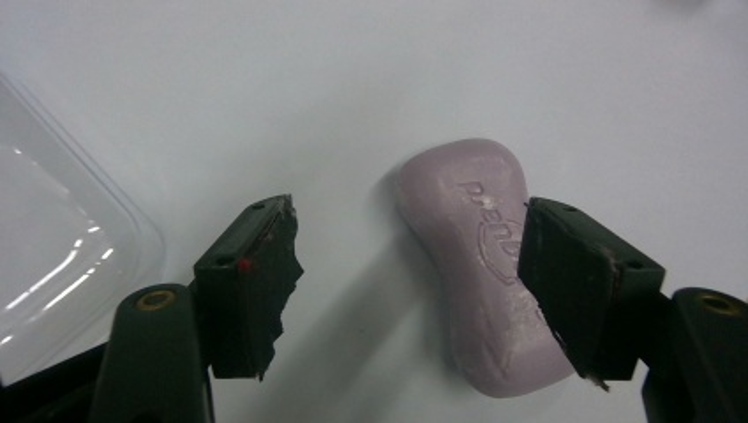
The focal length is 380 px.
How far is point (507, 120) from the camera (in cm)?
18.4
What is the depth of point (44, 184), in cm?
15.3
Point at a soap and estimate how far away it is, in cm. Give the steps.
Position in the image: (477, 265)
Endpoints: (448, 145), (512, 396)
Apparent size = sqrt((512 - 448)^2 + (396 - 145)^2) = 259 px
Physical size ≈ 9.0 cm
Depth = focal length * physical size / apparent size = 380 * 9.0 / 259 = 13.2 cm
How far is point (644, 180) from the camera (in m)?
0.181
